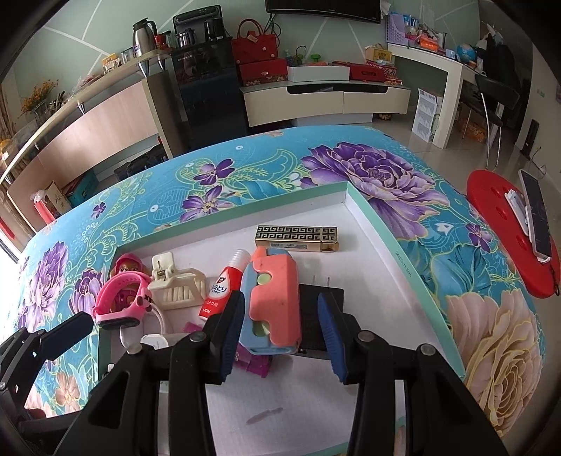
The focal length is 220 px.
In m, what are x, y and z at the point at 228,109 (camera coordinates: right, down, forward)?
(-0.292, -0.750, 1.034)

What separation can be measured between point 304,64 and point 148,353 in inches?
67.19

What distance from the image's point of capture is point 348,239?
216mm

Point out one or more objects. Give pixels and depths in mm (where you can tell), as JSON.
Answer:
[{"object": "gold-and-black patterned case", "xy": [296, 237], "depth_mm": 207}, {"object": "red stool", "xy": [505, 225]}, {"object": "phone", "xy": [536, 218]}, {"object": "purple wrapper", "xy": [254, 363], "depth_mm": 140}, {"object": "shallow white cardboard tray", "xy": [372, 225], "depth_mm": 206}, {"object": "black plug adapter", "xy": [311, 315], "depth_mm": 144}]

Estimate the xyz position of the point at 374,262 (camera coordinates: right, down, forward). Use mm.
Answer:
(93, 21, 196)

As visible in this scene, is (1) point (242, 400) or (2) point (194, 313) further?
(2) point (194, 313)

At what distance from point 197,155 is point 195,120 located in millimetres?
916

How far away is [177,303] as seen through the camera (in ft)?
0.57

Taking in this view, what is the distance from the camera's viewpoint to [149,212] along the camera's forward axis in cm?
28.1

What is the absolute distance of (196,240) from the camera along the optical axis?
23.4cm

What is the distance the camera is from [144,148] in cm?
128.4

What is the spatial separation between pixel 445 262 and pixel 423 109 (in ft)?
5.39

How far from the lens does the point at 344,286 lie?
0.605 ft

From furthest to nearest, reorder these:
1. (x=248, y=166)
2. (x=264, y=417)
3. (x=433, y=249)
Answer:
(x=248, y=166) > (x=433, y=249) > (x=264, y=417)

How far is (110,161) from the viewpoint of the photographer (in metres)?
1.24

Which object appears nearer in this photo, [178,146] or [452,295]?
[452,295]

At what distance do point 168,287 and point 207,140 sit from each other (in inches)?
48.15

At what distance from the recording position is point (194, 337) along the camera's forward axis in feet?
0.25
